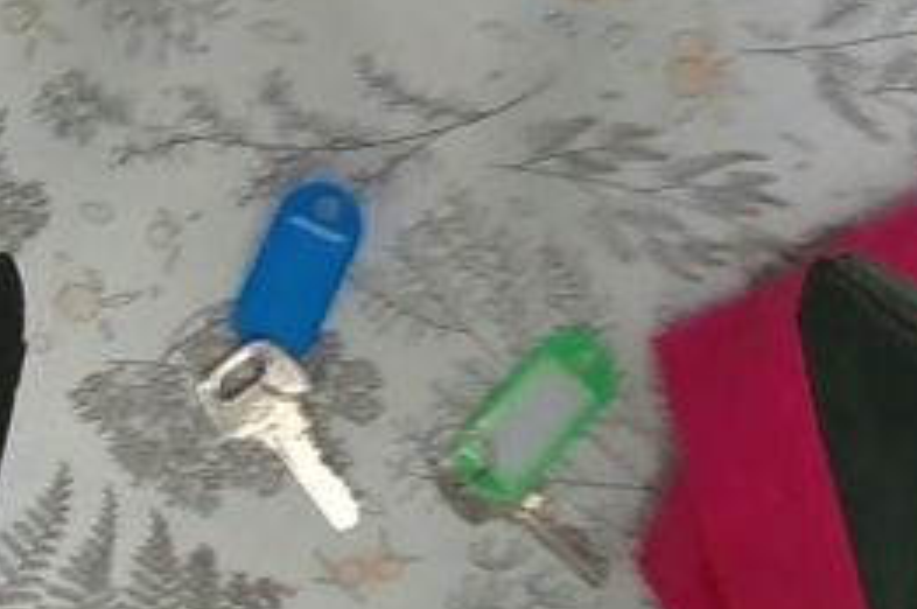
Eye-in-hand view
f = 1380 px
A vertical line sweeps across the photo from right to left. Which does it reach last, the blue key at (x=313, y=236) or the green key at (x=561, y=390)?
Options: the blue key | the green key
the blue key
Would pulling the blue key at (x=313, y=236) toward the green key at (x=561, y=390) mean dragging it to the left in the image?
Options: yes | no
no
